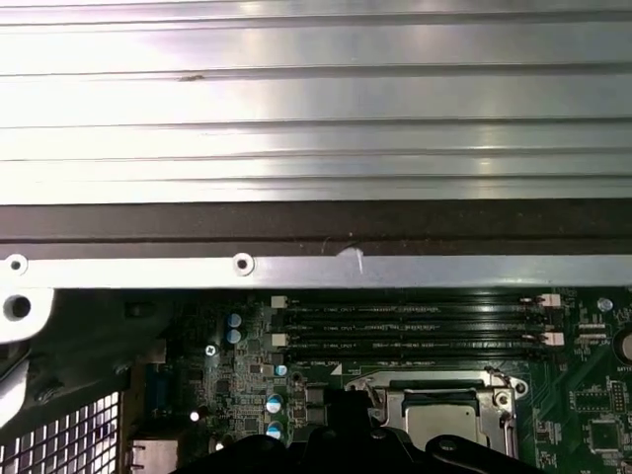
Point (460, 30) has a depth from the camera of 0.266 m.
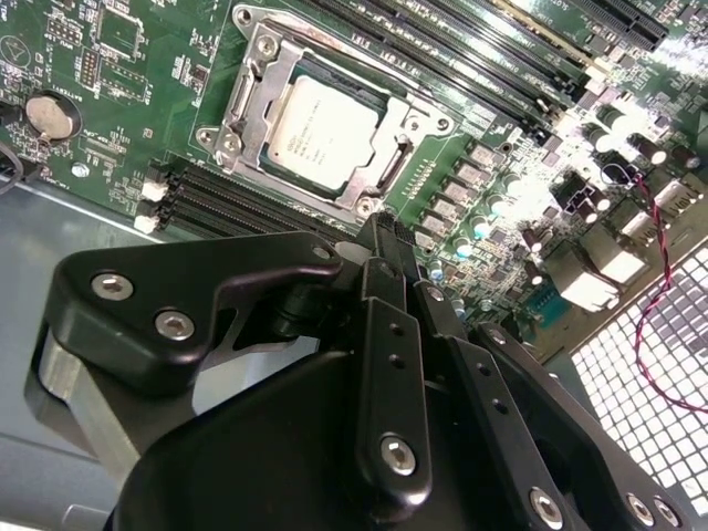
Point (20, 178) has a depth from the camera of 0.212 m.
